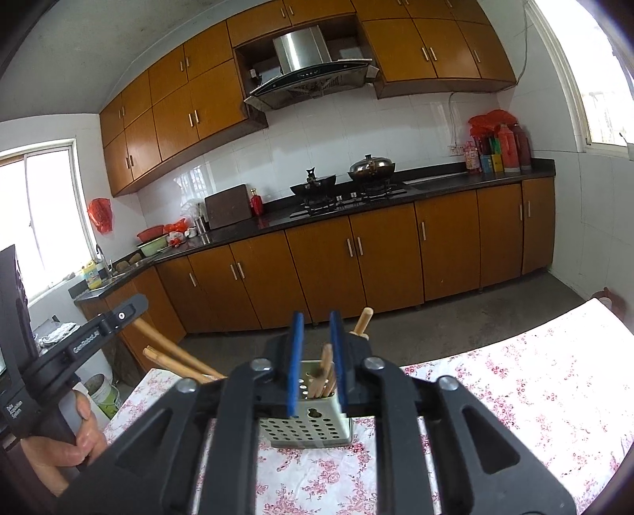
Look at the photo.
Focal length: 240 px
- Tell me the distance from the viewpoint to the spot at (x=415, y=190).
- 51.7 in
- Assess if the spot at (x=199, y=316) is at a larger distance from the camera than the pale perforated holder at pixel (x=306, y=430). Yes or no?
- Yes
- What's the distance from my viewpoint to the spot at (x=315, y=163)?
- 69.6 in
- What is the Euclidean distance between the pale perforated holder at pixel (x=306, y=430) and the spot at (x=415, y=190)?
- 53.5 in
